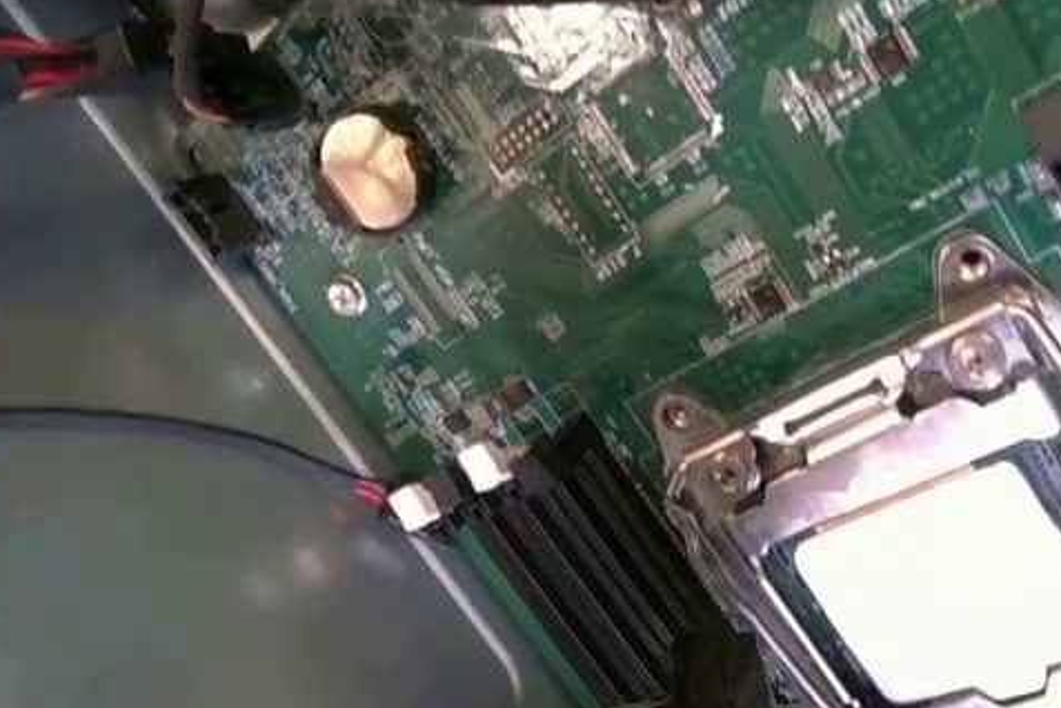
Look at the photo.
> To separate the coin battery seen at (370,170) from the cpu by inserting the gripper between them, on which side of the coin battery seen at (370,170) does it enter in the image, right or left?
right
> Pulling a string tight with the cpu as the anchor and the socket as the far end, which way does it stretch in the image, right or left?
left
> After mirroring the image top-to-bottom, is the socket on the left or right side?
right
